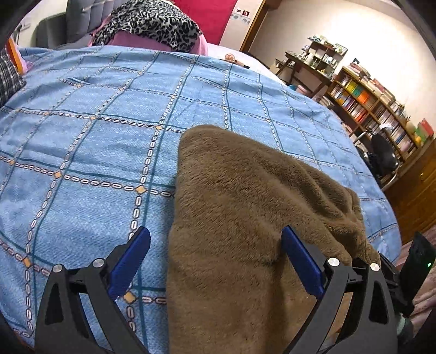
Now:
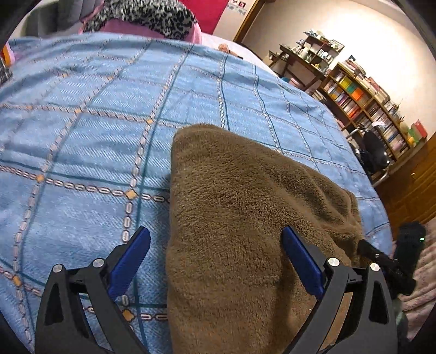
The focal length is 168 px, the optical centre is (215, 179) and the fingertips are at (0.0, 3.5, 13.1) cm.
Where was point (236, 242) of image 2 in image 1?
[229, 219]
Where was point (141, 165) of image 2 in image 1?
[150, 165]
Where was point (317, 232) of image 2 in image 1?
[312, 222]
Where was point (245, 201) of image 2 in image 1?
[240, 186]
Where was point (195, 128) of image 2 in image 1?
[199, 128]
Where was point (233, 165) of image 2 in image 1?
[230, 157]
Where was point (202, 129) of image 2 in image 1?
[205, 129]
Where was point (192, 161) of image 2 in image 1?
[195, 154]
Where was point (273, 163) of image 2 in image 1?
[267, 157]
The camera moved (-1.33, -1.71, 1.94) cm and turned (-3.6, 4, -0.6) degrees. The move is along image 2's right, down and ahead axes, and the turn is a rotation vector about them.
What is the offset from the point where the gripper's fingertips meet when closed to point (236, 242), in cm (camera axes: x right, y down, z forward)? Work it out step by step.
Match in image 1: (229, 219)
Lens distortion: small
Corrected for the turn = (229, 219) rotated by (3.6, -4, 0.6) degrees = (217, 208)
Disparity in y = 208 - 242 = -34 px
Pixels from centre = 208 - 179 = 29 px
Depth = (focal length × move down - pixels from centre × move ahead) / disparity = (168 × (-1.71) - 29 × 1.94) / (-34) = (-287.28 - 56.26) / (-34) = -343.54 / (-34) = 10.1 cm
Right of the camera ≈ 1.4 cm
Down from the camera ≈ 4.0 cm
From the fingertips = (right, down, depth) - fingertips = (1.4, 4.0, 10.1) - (0.0, 3.5, 13.1) = (1.4, 0.5, -3.0) cm
Is that point where the fingertips would close? maybe
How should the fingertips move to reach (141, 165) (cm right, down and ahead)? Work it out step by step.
Match in image 1: (150, 165)
Lens distortion: small
Corrected for the turn = (150, 165) rotated by (3.6, -4, 0.6) degrees = (136, 153)
Disparity in y = 153 - 165 = -12 px
Pixels from centre = 153 - 179 = -26 px
Depth = (focal length × move down - pixels from centre × move ahead) / disparity = (168 × (-1.71) - (-26) × 1.94) / (-12) = (-287.28 - (-50.44)) / (-12) = -236.84 / (-12) = 19.7 cm
Right of the camera ≈ -9.3 cm
Down from the camera ≈ -1.8 cm
From the fingertips = (right, down, depth) - fingertips = (-9.3, -1.8, 19.7) - (0.0, 3.5, 13.1) = (-9.3, -5.3, 6.6) cm
Is that point where the fingertips would close? no
